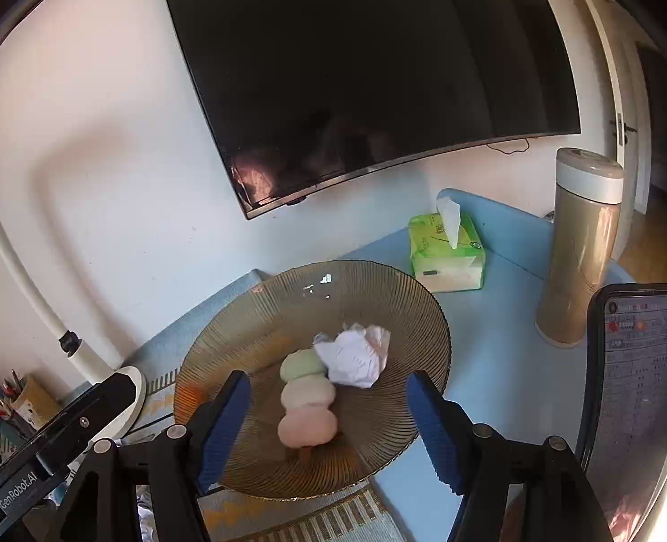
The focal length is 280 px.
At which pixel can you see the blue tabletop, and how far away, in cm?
(494,344), 26.6 cm

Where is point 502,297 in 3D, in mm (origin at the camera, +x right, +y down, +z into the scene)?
(223, 29, 318)

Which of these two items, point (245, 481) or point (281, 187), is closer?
point (245, 481)

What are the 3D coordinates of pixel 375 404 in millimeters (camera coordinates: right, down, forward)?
(40, 124, 236)

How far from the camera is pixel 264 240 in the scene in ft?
1.421

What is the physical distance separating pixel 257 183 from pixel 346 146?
0.377 feet

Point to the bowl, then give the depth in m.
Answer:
(412, 307), 0.267 m

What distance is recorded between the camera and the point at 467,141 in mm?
378

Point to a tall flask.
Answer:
(577, 248)

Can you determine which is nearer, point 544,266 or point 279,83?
point 279,83

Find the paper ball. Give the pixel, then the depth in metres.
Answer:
(355, 354), 0.231 metres

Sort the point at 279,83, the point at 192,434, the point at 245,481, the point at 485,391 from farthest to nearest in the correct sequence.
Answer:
the point at 279,83, the point at 485,391, the point at 245,481, the point at 192,434

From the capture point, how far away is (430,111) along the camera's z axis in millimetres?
335

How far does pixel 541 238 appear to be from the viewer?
0.997ft

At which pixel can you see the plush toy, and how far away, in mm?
(307,406), 233 mm

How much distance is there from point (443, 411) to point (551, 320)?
10.03 inches

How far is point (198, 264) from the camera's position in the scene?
15.86 inches

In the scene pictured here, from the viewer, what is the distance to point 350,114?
0.987 feet

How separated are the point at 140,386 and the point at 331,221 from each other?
0.413 meters

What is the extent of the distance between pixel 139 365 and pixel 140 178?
1.045ft

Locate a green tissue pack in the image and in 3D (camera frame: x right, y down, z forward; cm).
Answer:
(447, 254), at (14.2, -2.4, 32.7)

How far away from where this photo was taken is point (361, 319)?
12.35 inches

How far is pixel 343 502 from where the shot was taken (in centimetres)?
17.1
